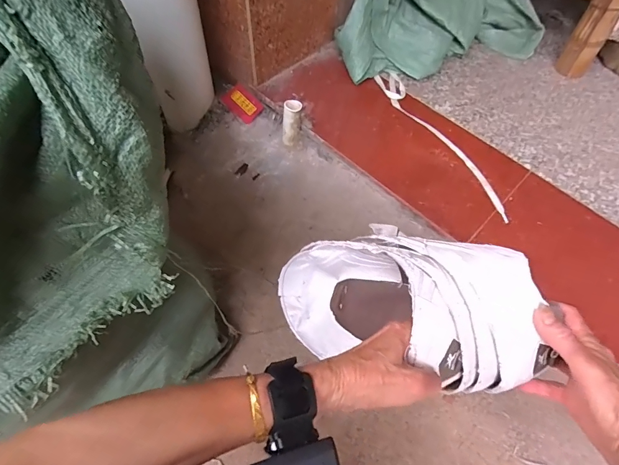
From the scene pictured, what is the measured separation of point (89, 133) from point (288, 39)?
56.2cm

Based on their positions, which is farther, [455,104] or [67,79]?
[455,104]

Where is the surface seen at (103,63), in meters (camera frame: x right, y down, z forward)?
(-0.135, -0.111, 0.242)

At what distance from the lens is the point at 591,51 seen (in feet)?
2.35

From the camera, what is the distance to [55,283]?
1.046 ft

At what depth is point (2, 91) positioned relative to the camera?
211 mm

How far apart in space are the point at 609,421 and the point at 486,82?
2.187 feet

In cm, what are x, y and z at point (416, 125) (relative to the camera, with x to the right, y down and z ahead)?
(19.7, -19.8, 68.3)

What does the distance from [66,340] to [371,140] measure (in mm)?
545

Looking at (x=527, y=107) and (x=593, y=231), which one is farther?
(x=527, y=107)

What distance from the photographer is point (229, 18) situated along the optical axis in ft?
2.13

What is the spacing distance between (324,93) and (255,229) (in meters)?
0.31

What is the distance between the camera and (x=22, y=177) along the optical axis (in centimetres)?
24.3

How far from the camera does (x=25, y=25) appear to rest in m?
0.22

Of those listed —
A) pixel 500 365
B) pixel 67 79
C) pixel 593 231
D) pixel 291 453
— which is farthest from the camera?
pixel 593 231

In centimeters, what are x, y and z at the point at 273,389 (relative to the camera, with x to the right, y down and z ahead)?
(-2.8, 12.1, 28.4)

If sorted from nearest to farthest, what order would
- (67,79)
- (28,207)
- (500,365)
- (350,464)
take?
1. (67,79)
2. (28,207)
3. (500,365)
4. (350,464)

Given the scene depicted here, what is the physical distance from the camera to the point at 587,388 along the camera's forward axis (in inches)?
11.06

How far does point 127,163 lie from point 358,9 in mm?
598

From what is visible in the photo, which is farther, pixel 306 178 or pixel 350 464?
pixel 306 178

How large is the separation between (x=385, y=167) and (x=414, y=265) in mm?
328

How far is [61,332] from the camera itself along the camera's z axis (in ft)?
1.06

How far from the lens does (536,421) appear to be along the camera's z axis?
0.48m
